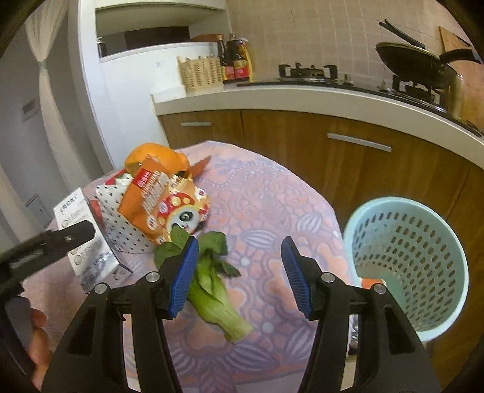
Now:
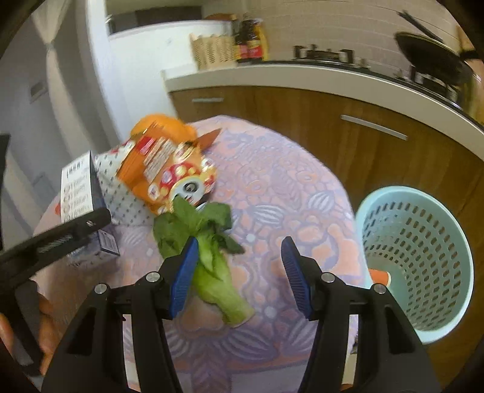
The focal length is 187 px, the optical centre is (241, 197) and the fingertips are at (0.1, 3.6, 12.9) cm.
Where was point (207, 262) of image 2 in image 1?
[206, 286]
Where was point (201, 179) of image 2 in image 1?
[195, 208]
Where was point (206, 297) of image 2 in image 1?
[208, 317]
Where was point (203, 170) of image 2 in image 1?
[197, 200]
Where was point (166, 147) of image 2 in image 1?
[161, 179]
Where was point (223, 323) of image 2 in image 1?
[225, 341]
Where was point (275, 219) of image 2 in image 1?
[267, 242]
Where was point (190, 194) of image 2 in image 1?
[186, 223]
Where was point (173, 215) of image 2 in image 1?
[173, 244]
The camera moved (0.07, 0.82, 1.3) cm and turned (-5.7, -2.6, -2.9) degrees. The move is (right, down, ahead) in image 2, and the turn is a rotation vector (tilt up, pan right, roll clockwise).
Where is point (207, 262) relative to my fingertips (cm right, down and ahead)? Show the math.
Match in image 1: (206, 286)
Lens distortion: small
With the camera's turn undone = (206, 286) rotated by (5.7, 2.6, 2.9) degrees = (212, 262)
Parallax in x = 212 − 207 = 5 px, too small to triangulate
Estimated depth ≈ 12.9 cm
Right of the camera ≈ -2.5 cm
Down from the camera ≈ 4.8 cm
Offset = (right, down, depth) − fingertips = (-2.5, 4.8, 12.9) − (0.1, 3.6, 12.9) = (-2.6, 1.2, 0.0) cm
Between the fingers? maybe
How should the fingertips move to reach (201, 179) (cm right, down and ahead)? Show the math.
Match in image 1: (195, 208)
Lens distortion: small
With the camera's turn undone = (195, 208) rotated by (5.7, 2.6, 2.9) degrees = (204, 187)
Parallax in y = 187 − 179 = 8 px, too small to triangulate
Estimated depth ≈ 18.9 cm
Right of the camera ≈ -4.2 cm
Down from the camera ≈ -1.8 cm
Offset = (right, down, depth) − fingertips = (-4.2, -1.8, 18.9) − (0.1, 3.6, 12.9) = (-4.3, -5.4, 6.0) cm
Between the fingers? no
